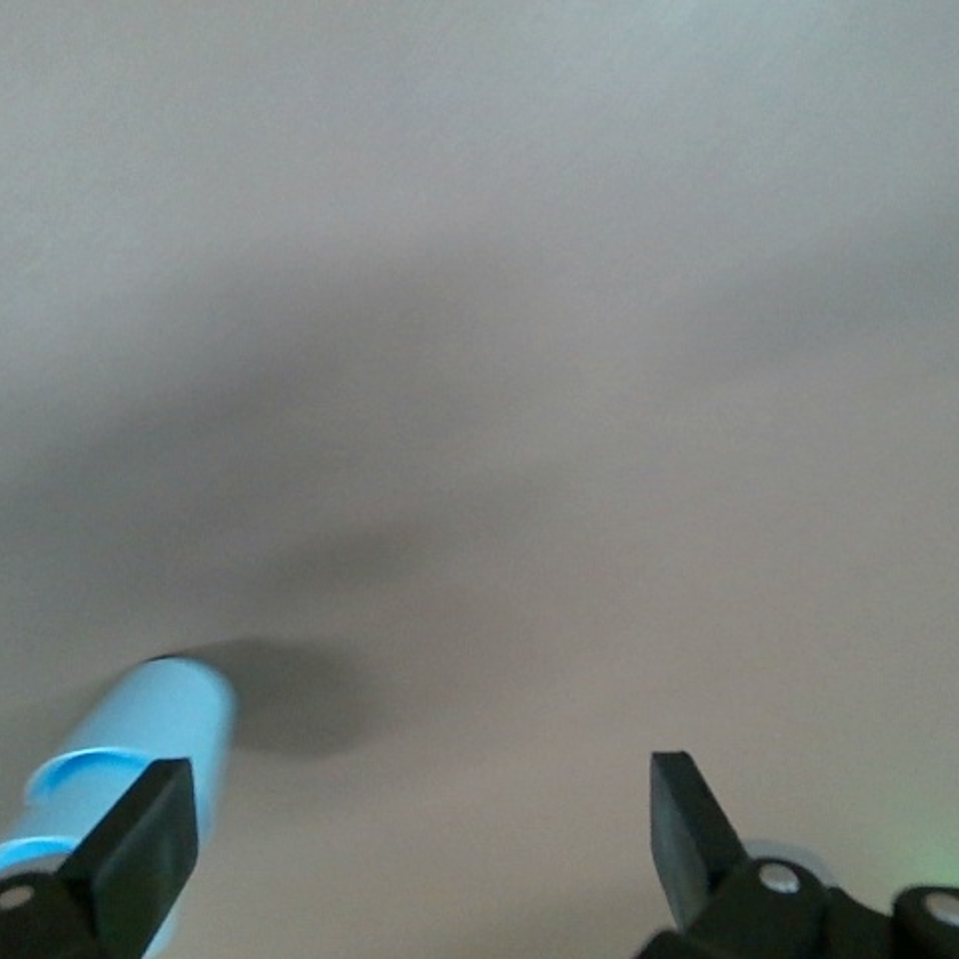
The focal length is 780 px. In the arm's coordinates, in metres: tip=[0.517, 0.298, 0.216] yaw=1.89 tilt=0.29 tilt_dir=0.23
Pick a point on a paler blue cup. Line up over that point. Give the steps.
Paler blue cup: at (168, 710)
Where the gripper would land: (462, 429)
Offset right in the image ≈ -0.137 m
Offset up in the image ≈ -0.119 m
Image right, in the arm's axes = (cos(yaw), sin(yaw)) = (cos(1.89), sin(1.89)) = (-0.314, 0.949)
Image up, in the arm's axes = (-sin(yaw), cos(yaw)) = (-0.949, -0.314)
Move = offset right × image right + offset up × image up = -0.137 × (-0.314, 0.949) + (-0.119) × (-0.949, -0.314) = (0.156, -0.093) m
Goal = tip + move = (0.517, 0.298) + (0.156, -0.093) = (0.673, 0.205) m
Distance to move = √(0.156² + (-0.093)²) = 0.182 m
Lined up to begin with (within 0.02 m)? 0.182 ≥ 0.02, so no
